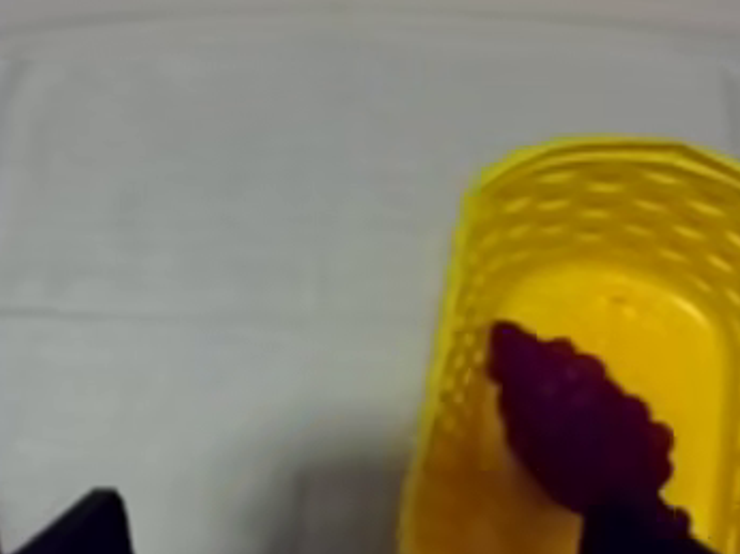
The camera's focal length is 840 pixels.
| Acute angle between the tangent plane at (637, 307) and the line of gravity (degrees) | 82 |
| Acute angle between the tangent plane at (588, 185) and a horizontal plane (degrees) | 80 |
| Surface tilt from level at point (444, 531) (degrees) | 64 |
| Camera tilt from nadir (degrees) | 22 |
